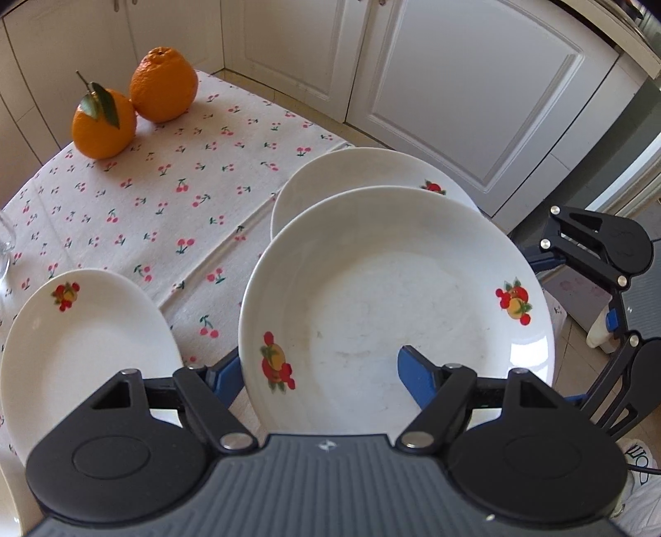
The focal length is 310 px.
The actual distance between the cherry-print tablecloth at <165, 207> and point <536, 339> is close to 0.30 m.
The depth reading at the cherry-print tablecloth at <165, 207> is 0.25 m.
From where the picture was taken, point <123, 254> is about 0.22 m away.
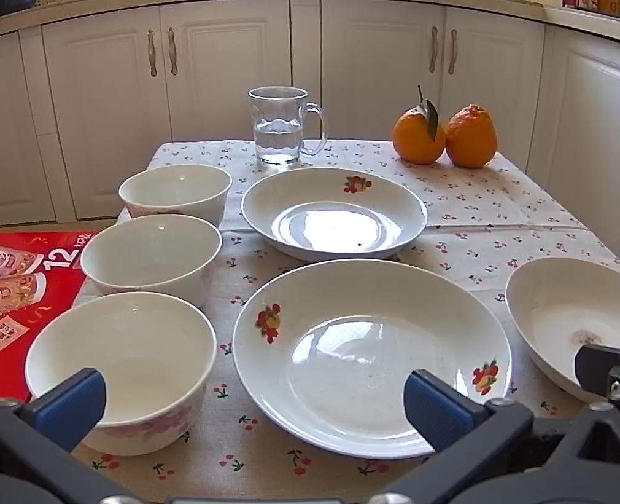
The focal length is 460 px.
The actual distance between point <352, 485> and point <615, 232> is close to 1.18 m.
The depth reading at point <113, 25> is 1.12 m.
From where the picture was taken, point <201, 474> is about 0.22 m away.
